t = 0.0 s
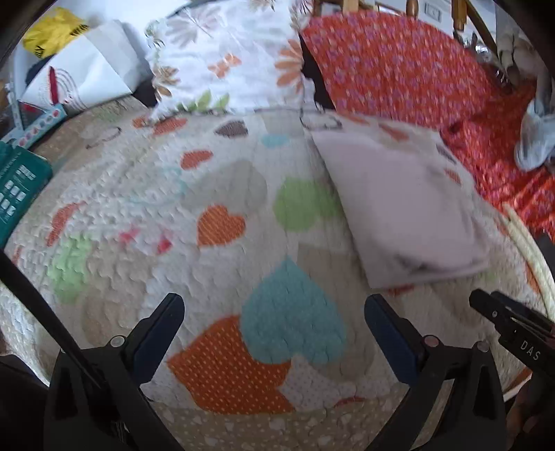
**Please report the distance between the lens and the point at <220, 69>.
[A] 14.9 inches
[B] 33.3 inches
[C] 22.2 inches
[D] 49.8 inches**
[A] 14.9 inches

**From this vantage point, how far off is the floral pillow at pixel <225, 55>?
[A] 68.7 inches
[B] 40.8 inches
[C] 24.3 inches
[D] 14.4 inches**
[D] 14.4 inches

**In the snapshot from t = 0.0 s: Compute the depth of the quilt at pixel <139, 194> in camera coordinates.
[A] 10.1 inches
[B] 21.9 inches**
[A] 10.1 inches

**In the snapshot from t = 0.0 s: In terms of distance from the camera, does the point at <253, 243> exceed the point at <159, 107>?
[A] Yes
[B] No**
[B] No

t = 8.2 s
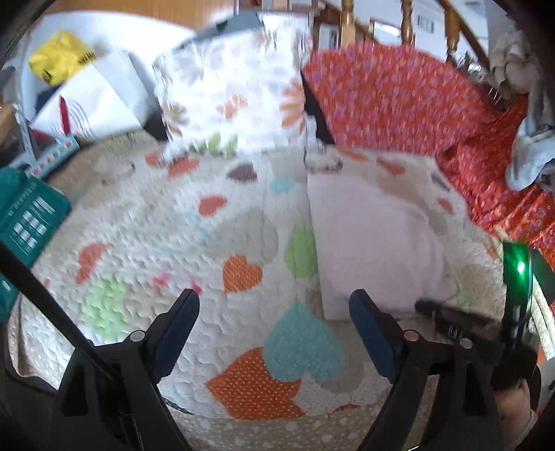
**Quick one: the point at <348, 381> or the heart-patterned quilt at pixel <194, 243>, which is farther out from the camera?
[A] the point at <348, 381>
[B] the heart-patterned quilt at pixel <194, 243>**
[B] the heart-patterned quilt at pixel <194, 243>

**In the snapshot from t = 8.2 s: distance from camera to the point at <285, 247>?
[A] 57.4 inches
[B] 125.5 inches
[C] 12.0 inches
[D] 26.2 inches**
[C] 12.0 inches

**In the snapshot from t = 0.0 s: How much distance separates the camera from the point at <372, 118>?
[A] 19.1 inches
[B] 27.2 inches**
[A] 19.1 inches

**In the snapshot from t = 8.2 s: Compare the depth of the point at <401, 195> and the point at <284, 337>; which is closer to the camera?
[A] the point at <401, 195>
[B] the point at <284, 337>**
[B] the point at <284, 337>

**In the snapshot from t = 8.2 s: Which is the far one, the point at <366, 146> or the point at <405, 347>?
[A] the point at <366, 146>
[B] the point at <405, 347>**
[A] the point at <366, 146>

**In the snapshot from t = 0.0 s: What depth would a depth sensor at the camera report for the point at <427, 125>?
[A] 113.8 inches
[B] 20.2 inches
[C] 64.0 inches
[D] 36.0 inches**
[B] 20.2 inches

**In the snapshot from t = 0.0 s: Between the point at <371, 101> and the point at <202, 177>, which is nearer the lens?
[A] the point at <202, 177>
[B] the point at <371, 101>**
[A] the point at <202, 177>

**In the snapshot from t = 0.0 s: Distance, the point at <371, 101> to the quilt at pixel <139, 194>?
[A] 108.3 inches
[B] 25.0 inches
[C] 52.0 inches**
[B] 25.0 inches

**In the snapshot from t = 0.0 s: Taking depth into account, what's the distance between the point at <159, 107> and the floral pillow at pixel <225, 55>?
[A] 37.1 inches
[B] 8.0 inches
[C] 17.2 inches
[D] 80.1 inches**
[B] 8.0 inches

